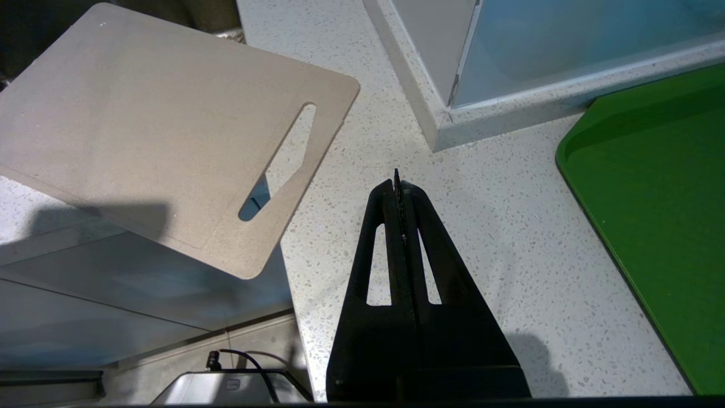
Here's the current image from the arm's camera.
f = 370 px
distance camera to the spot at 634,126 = 15.0 in
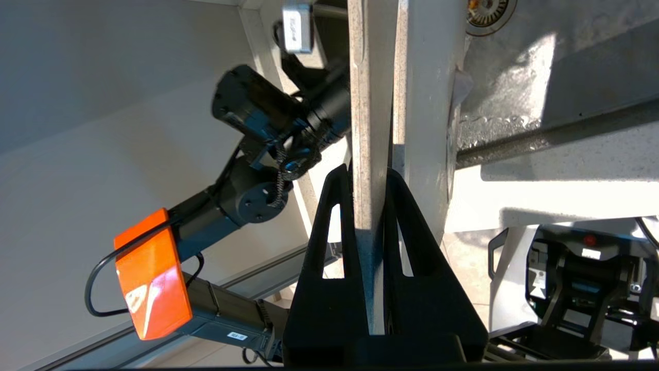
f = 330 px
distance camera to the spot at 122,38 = 29.6 in
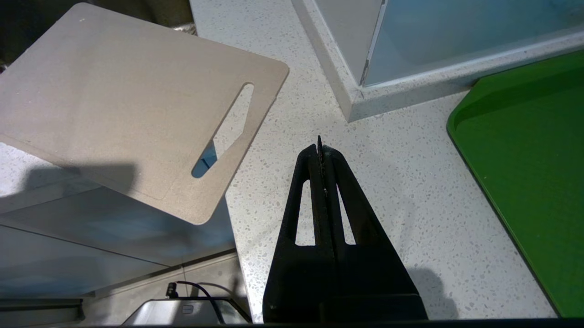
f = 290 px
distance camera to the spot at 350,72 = 13.9 in
